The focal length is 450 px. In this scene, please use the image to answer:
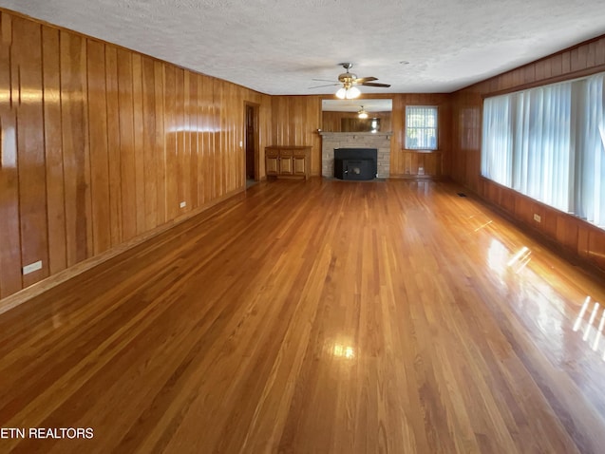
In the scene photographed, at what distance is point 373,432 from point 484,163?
25.8 ft

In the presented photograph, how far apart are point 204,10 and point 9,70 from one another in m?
1.56

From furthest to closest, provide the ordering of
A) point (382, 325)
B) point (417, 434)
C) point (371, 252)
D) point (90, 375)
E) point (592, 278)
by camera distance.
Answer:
1. point (371, 252)
2. point (592, 278)
3. point (382, 325)
4. point (90, 375)
5. point (417, 434)

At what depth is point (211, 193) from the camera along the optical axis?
8041 mm

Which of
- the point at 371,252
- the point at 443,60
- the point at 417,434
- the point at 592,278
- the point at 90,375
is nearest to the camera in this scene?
the point at 417,434

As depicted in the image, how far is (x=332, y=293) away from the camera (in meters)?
3.78

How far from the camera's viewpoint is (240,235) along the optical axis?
19.3 feet

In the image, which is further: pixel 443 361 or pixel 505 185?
pixel 505 185

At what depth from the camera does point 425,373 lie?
2.51 m

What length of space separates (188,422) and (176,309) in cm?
146

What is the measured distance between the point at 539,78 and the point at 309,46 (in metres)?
3.15

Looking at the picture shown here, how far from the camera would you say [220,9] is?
367 centimetres

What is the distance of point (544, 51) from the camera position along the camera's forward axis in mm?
5423

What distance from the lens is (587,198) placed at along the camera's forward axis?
472 centimetres

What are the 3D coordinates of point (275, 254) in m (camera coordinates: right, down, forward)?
(-0.29, 0.30, 4.97)

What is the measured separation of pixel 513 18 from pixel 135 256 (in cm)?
437

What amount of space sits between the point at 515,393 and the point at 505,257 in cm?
286

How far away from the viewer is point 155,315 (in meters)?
3.33

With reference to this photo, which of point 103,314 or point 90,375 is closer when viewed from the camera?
point 90,375

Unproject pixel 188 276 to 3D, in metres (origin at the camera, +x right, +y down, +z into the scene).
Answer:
(-1.06, 0.46, 4.22)

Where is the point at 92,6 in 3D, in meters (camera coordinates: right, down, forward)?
(-1.60, -1.69, 3.46)

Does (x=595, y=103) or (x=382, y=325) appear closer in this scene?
(x=382, y=325)

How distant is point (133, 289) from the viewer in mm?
3919
